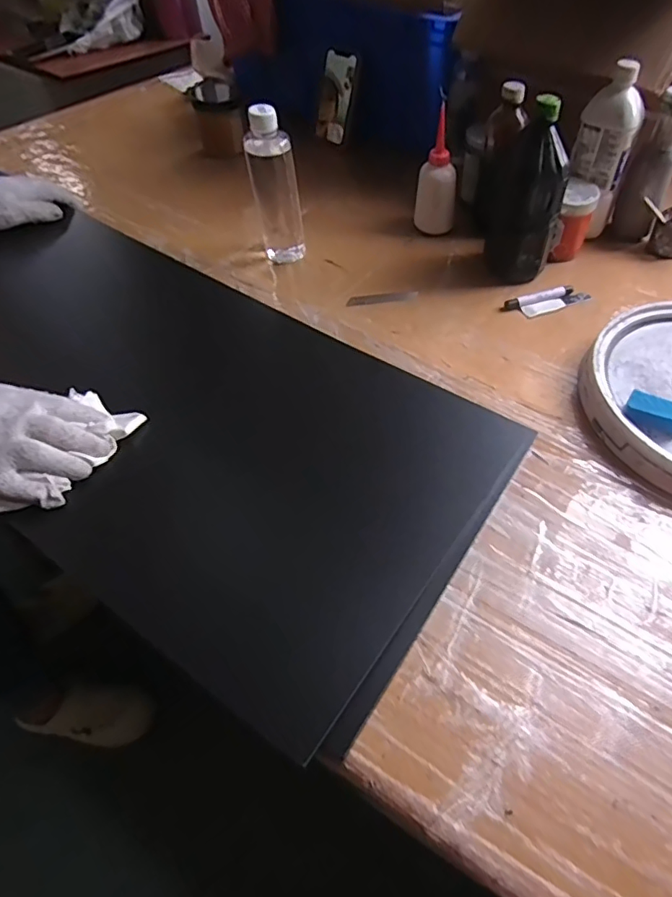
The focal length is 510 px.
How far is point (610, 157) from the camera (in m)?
0.715
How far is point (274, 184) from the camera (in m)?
0.665
